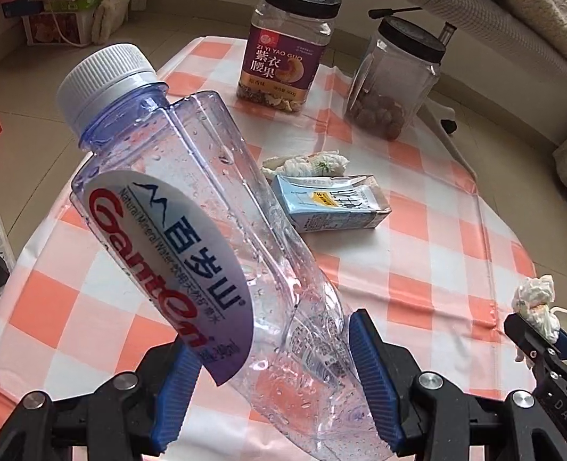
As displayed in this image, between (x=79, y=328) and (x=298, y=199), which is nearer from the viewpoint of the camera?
(x=79, y=328)

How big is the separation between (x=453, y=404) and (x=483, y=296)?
0.343m

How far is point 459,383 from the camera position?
0.901ft

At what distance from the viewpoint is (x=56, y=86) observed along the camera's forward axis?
0.740 m

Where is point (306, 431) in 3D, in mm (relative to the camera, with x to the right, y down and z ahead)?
(10, 81, 115)

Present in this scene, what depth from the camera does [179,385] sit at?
0.084 metres

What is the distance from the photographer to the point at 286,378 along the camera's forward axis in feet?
0.334

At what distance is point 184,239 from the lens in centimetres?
7.1

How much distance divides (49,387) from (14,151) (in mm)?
703

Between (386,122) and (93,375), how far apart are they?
0.462 meters

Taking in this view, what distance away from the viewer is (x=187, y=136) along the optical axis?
0.237ft

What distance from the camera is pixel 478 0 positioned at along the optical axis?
1.117ft

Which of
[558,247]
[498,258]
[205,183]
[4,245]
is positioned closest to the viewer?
[205,183]

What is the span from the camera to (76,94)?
70 mm

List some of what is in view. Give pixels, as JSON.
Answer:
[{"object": "empty water bottle", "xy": [200, 226]}]

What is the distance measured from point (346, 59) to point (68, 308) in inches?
48.21

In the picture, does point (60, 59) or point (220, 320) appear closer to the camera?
point (220, 320)

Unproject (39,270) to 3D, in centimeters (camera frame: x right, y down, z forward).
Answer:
(-22.2, 3.5, 23.8)
